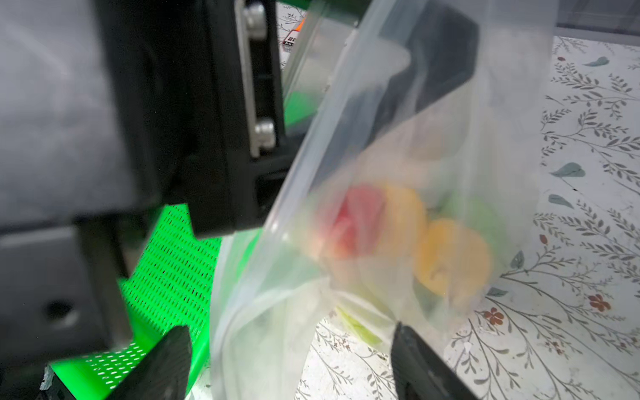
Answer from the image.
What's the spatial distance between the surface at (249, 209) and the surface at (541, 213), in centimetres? Best guess: 38.1 centimetres.
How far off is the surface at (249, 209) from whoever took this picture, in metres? Roughly 0.063 metres from the viewpoint.
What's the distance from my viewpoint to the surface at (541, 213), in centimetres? The depth is 34.4 centimetres.
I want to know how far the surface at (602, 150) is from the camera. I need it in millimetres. It's 359 millimetres away.
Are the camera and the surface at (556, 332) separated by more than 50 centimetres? No
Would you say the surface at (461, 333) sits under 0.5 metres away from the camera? Yes
